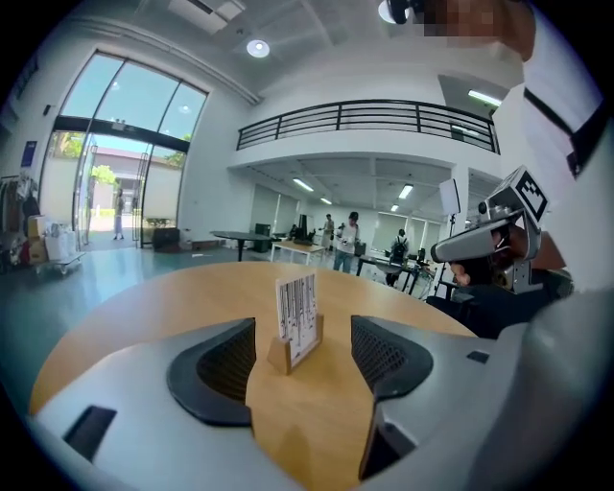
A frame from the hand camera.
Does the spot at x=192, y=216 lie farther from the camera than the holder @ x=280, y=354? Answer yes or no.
yes
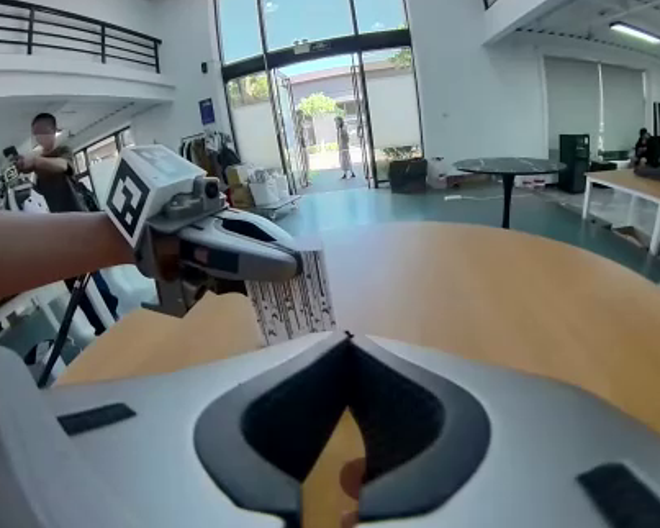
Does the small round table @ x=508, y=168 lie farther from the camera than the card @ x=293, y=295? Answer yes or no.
yes
